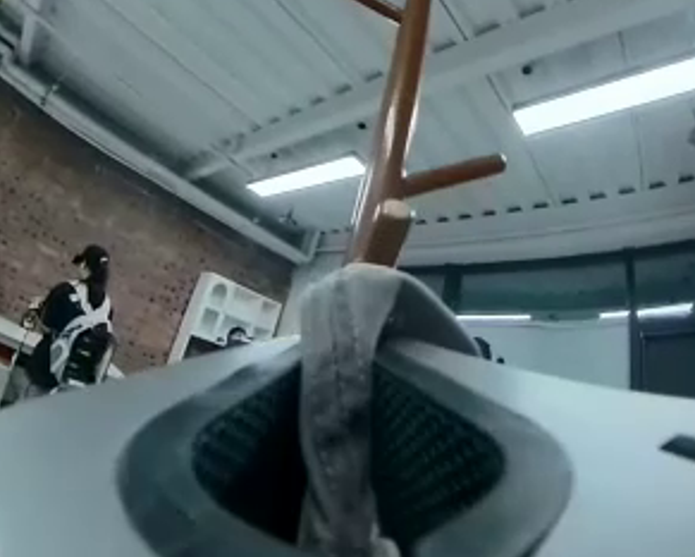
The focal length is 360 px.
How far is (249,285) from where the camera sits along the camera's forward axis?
3.783 meters

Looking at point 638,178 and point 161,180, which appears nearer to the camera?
point 638,178

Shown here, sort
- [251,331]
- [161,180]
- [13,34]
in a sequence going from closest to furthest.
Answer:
[13,34], [161,180], [251,331]

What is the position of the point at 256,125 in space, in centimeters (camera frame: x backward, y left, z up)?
(-238.4, 66.6, 108.4)

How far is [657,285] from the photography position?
2.373 metres

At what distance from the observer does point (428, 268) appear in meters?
3.628

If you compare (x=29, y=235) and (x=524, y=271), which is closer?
(x=29, y=235)

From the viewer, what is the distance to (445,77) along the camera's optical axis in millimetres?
1467

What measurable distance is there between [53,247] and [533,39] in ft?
11.128

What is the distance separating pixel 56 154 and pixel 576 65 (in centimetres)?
361.7

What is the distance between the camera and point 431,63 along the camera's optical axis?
1501mm

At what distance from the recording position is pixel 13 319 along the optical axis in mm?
2165

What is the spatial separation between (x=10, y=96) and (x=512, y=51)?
346.3 cm

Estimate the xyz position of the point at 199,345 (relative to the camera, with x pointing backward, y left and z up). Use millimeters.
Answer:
(-3278, 1339, -659)

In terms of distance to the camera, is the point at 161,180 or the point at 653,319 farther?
the point at 161,180

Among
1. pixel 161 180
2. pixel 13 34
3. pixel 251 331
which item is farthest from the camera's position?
pixel 251 331

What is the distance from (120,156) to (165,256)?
979 millimetres

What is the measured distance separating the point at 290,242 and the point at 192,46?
2.467 metres

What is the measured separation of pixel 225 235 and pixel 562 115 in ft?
10.205

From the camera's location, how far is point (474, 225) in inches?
119.10

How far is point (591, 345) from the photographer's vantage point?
2.643 meters

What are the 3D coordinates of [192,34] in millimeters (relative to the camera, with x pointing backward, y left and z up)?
(-1632, 914, 1356)

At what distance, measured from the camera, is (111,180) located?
2636 millimetres
